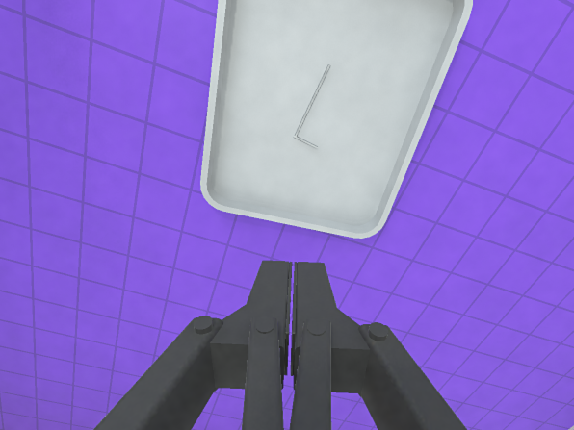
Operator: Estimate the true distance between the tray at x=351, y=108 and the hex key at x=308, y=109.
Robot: Around 4.4 centimeters, point to point.
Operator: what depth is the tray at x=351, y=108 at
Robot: I'd say 29.9 centimeters.
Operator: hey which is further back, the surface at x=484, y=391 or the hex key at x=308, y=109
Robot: The surface at x=484, y=391, by depth.
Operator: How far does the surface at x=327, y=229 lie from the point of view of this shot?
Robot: Somewhere near 33.8 centimeters.
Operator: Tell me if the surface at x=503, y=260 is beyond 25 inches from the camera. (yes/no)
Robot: no
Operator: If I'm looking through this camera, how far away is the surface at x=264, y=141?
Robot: Its depth is about 31.6 centimeters.
